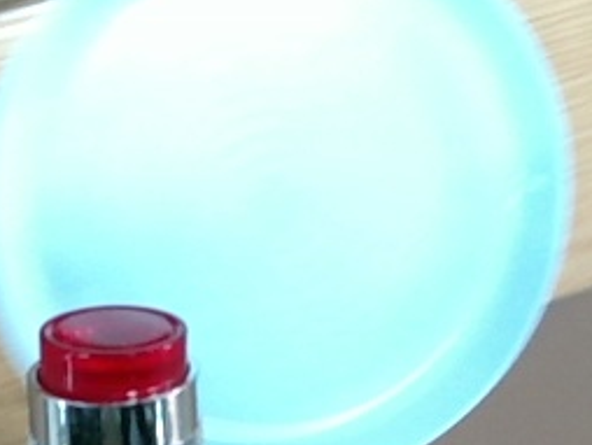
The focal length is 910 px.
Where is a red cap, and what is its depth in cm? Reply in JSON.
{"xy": [108, 352], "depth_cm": 13.3}
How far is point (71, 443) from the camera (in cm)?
13.4
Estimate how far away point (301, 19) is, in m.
0.286
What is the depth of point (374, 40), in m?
0.290
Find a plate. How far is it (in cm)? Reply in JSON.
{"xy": [278, 129], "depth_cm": 29.4}
